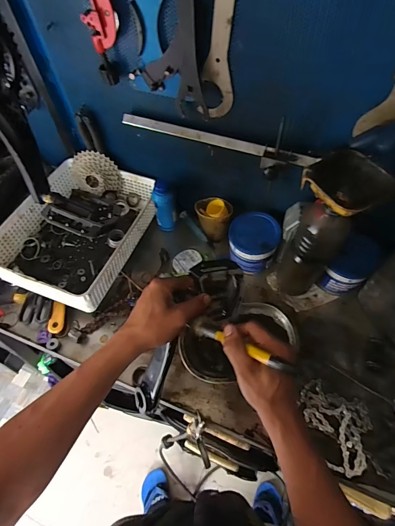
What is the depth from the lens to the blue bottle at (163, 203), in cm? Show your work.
Edge pixels: (159, 181), (168, 232)
Actual span across the view ≈ 11.8 cm
Apparent span = √((168 - 159)² + (232 - 181)²) = 52 px
Focal length ≈ 320 px
Distance from the camera = focal length × actual span / apparent span = 320 × 11.8 / 52 = 72.6 cm
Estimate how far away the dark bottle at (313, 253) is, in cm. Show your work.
Edge pixels: (329, 209), (281, 294)
Actual span across the view ≈ 17.9 cm
Apparent span = √((329 - 281)² + (294 - 209)²) = 98 px
Distance from the camera = focal length × actual span / apparent span = 320 × 17.9 / 98 = 58.4 cm
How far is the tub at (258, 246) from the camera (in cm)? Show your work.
Edge pixels: (254, 212), (254, 274)
Actual span across the view ≈ 13.4 cm
Apparent span = 274 - 212 = 62 px
Distance from the camera = focal length × actual span / apparent span = 320 × 13.4 / 62 = 69.2 cm
